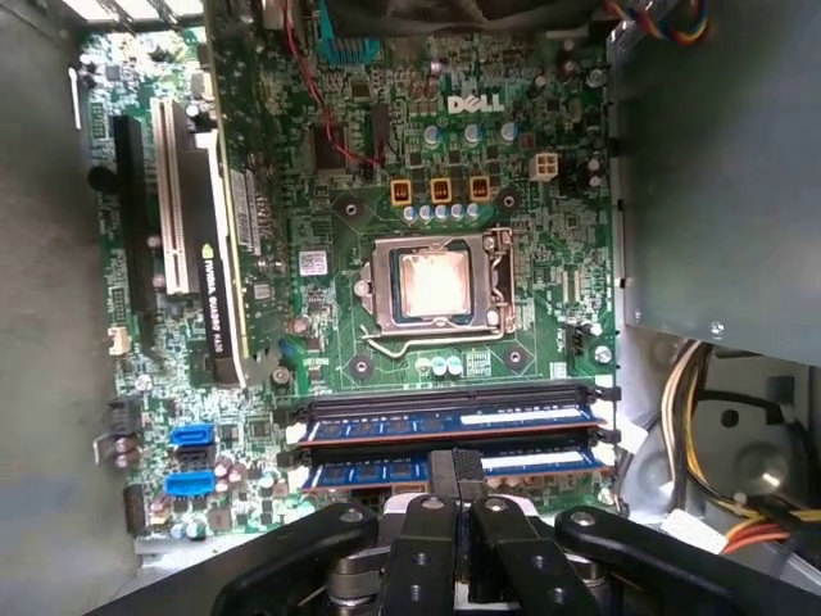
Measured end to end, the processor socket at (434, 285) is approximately 3 inches.
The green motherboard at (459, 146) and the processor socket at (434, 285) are 3 inches apart.
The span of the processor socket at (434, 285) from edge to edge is 2 inches.
